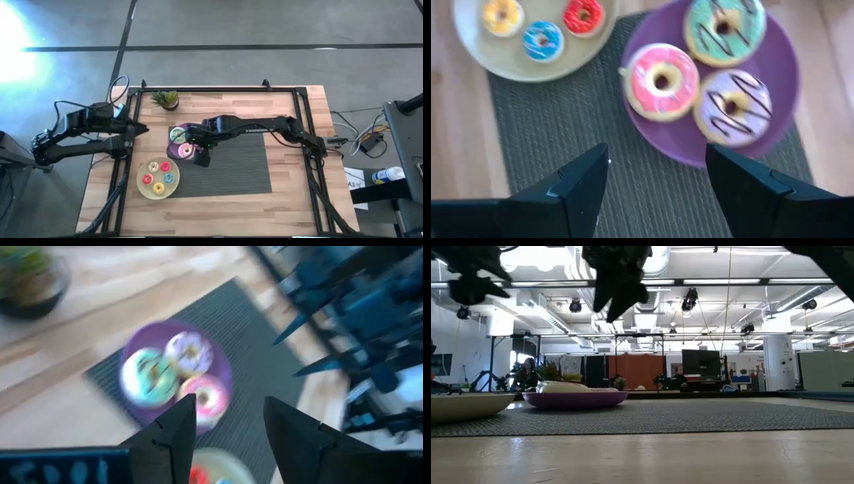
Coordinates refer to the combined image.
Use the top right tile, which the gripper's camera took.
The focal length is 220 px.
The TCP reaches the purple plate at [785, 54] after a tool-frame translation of 154 millimetres right, 40 millimetres up and 159 millimetres forward.
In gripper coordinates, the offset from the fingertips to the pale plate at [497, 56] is 187 millimetres left, 35 millimetres up and 175 millimetres forward.
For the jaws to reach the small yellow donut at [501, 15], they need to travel 179 millimetres left, 81 millimetres up and 187 millimetres forward.
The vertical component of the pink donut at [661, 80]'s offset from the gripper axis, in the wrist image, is 11 millimetres up.
